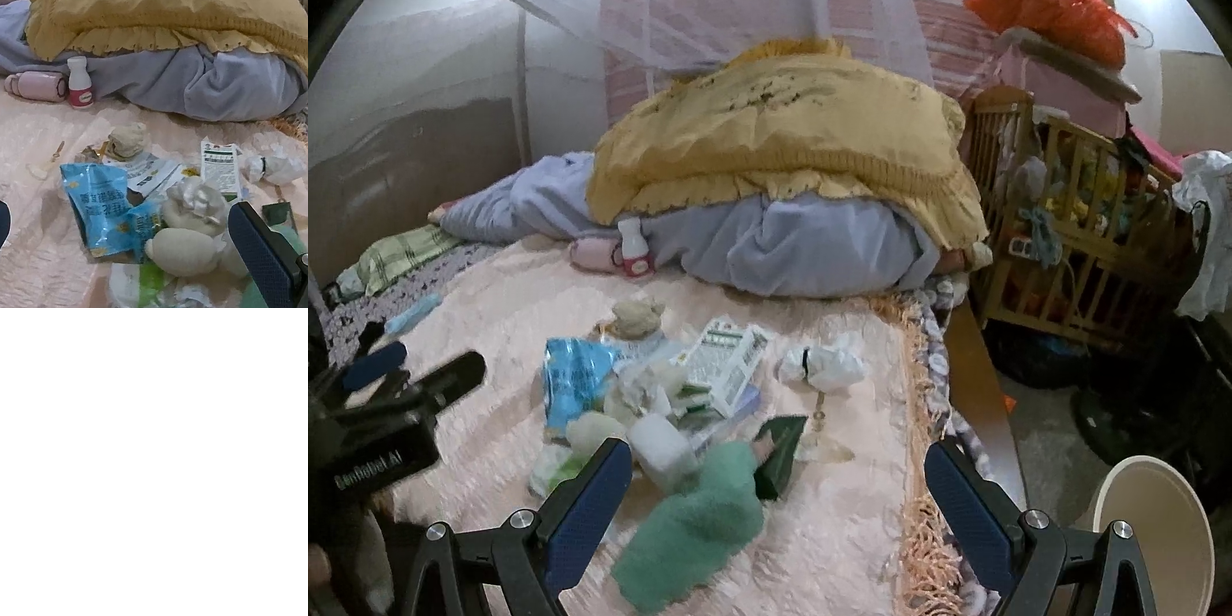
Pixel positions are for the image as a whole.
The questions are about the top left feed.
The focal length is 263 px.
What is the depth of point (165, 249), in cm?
21.6
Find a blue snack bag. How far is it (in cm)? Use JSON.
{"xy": [95, 195], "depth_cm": 29.3}
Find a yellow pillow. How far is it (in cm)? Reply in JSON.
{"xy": [166, 0], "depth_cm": 44.1}
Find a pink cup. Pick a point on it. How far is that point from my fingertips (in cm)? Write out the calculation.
Where the fingertips would meet: at (118, 201), depth ≈ 13.1 cm
Pink cup: at (38, 85), depth ≈ 56.3 cm
Ahead = object depth − fingertip depth = 56.3 − 13.1 = 43.2 cm
Right of the fingertips ≈ -18.2 cm
Down from the fingertips ≈ -14.1 cm
Straight-line distance = √(ahead² + right² + down²) = √(43.2² + (-18.2)² + (-14.1)²) = 49.0 cm
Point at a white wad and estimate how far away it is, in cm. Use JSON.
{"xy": [276, 168], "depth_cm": 33.3}
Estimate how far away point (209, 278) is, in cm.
22.3
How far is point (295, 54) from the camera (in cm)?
40.6
